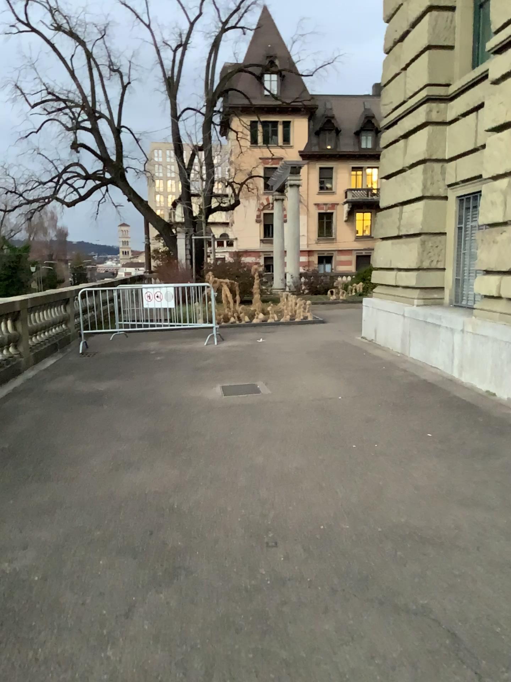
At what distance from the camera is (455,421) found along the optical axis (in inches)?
190

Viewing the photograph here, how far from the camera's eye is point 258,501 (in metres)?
3.47

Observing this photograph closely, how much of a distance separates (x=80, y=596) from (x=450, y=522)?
6.41ft

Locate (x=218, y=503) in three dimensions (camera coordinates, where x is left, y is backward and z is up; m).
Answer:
(0.22, -3.45, -1.04)

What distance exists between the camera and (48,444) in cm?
470

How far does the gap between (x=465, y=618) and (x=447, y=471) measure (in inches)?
61.7

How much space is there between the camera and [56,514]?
11.1 feet

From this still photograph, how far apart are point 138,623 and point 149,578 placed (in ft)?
1.08

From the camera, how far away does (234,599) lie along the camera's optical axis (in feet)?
8.16

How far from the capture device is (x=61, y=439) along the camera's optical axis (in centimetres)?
482

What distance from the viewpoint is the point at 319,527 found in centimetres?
310

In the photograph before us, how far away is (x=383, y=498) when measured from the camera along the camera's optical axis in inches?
135

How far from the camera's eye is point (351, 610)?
2375 millimetres

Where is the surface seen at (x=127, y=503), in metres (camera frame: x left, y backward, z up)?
(0.79, -3.50, -1.05)

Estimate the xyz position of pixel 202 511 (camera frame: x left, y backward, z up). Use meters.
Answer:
(0.31, -3.35, -1.06)

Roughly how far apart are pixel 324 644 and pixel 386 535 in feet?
3.03
